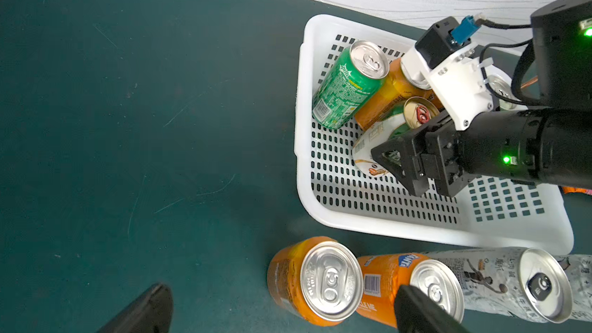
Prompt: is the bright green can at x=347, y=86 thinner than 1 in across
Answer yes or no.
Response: no

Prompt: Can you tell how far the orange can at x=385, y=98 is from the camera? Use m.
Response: In camera coordinates, the orange can at x=385, y=98 has a depth of 0.317 m.

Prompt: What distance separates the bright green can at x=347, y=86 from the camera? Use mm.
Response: From the viewpoint of this photo, the bright green can at x=347, y=86 is 292 mm away.

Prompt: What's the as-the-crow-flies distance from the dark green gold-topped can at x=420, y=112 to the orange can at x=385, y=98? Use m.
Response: The Euclidean distance from the dark green gold-topped can at x=420, y=112 to the orange can at x=385, y=98 measures 0.053 m.

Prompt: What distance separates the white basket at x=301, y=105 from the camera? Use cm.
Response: From where the picture was taken, the white basket at x=301, y=105 is about 25.6 cm away.

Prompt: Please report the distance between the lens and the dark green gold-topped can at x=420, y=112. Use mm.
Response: In this image, the depth of the dark green gold-topped can at x=420, y=112 is roughly 278 mm.

